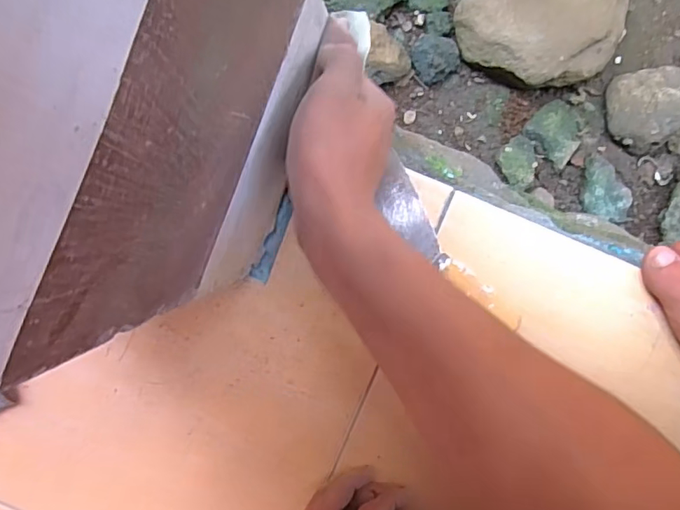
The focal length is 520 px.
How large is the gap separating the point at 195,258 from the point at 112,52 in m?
0.147

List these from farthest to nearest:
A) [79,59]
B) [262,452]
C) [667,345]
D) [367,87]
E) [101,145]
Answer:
[262,452]
[667,345]
[367,87]
[101,145]
[79,59]

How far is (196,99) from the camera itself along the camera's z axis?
0.202m

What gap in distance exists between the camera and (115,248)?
0.189 metres

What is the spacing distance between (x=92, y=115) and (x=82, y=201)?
27 mm

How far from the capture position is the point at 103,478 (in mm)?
455

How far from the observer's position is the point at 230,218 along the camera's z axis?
306mm

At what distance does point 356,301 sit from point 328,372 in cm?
16.8

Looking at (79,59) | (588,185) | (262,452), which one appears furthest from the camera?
(588,185)

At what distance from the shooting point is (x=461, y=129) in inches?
31.38

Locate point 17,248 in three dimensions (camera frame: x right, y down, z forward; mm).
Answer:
(-82, -2, 139)

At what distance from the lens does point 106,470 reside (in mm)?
453

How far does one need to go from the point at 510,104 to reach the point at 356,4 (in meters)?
0.280

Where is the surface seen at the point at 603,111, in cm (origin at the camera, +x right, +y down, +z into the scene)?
(41.7, -22.8, 78.6)

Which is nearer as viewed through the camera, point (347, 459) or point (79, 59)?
point (79, 59)

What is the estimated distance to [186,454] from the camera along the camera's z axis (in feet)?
1.458

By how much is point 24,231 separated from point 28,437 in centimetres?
40.1

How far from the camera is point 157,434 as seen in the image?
443mm

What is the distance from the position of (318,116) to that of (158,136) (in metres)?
0.112

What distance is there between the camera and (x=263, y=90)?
0.899ft

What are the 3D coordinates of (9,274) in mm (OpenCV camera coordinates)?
(-85, 5, 141)

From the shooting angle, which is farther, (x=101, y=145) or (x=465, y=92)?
(x=465, y=92)

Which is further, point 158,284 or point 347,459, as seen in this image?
point 347,459
